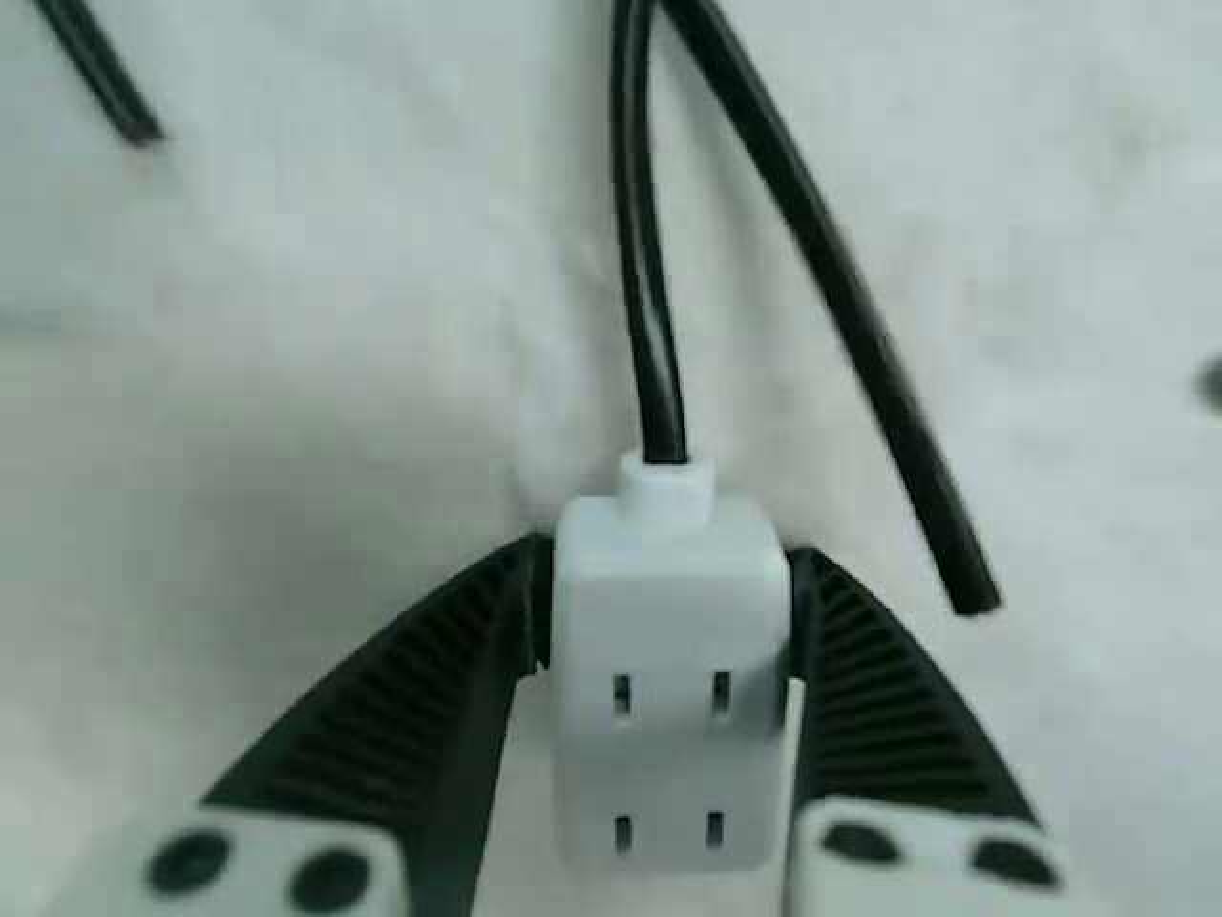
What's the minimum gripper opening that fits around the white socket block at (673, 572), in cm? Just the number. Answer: 3.3
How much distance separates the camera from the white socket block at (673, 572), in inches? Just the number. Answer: 4.6
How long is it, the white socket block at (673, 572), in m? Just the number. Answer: 0.063
